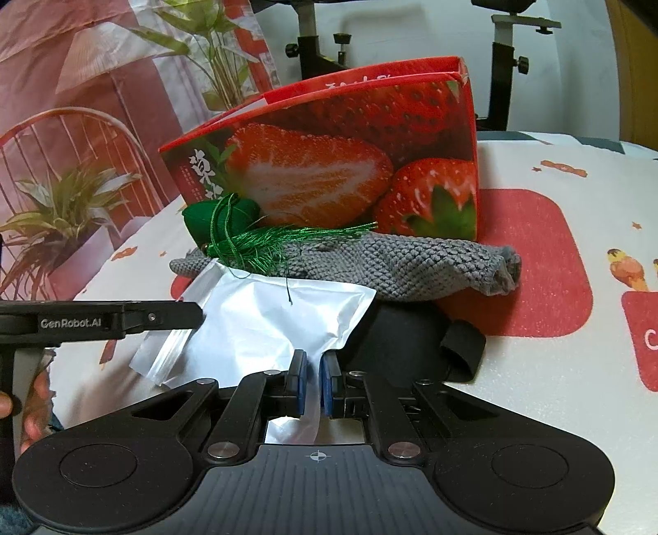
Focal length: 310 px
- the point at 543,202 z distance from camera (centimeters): 21.7
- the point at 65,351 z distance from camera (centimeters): 28.3
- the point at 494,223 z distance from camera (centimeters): 21.9
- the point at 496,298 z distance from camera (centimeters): 16.8
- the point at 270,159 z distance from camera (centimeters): 23.3
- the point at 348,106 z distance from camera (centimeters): 17.6
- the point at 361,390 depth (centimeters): 10.3
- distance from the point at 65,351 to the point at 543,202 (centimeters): 54.9
